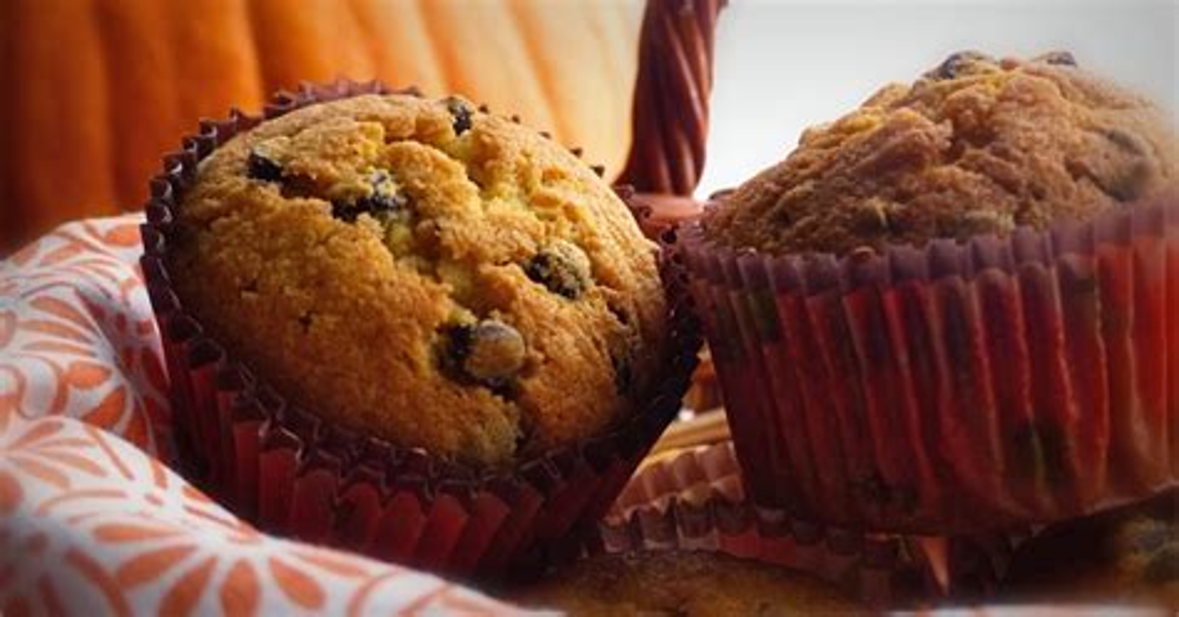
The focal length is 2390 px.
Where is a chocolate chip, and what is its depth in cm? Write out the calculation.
Pixel: (486, 352)
Endpoints: (446, 344), (526, 357)
Span in pixels = sqrt((526 - 446)**2 + (357 - 344)**2) = 81 px
Actual span ~ 1.0 cm
Distance from the camera = focal length * actual span / span in pixels = 2390 * 1.0 / 81 = 29.5 cm
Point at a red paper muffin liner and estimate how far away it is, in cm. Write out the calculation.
Pixel: (376, 471)
Endpoints: (152, 307), (590, 531)
Span in pixels = sqrt((590 - 152)**2 + (531 - 307)**2) = 492 px
Actual span ~ 6.1 cm
Distance from the camera = focal length * actual span / span in pixels = 2390 * 6.1 / 492 = 29.6 cm
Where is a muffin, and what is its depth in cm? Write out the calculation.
Pixel: (409, 327)
Endpoints: (150, 207), (652, 441)
Span in pixels = sqrt((652 - 150)**2 + (441 - 207)**2) = 554 px
Actual span ~ 7.0 cm
Distance from the camera = focal length * actual span / span in pixels = 2390 * 7.0 / 554 = 30.2 cm
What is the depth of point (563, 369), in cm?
30.1
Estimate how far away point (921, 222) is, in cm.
28.8
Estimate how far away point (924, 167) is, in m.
0.293
